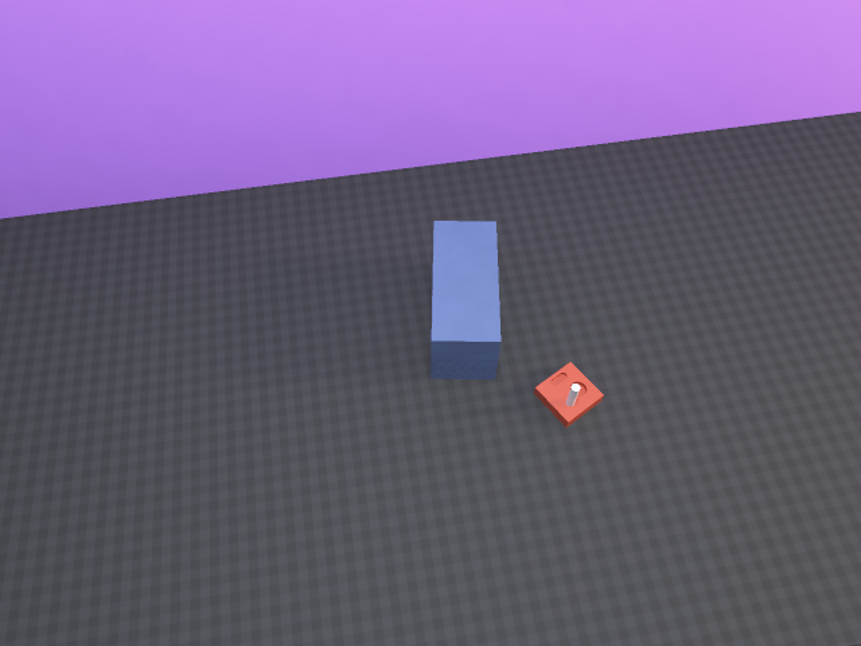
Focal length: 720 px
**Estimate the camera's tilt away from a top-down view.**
32°

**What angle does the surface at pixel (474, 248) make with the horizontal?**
0°

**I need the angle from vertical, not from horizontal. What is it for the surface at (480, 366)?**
0°

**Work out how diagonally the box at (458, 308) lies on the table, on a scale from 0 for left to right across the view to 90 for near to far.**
89°

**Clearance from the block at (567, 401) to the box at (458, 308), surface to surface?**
6.3 centimetres

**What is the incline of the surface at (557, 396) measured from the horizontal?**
1°

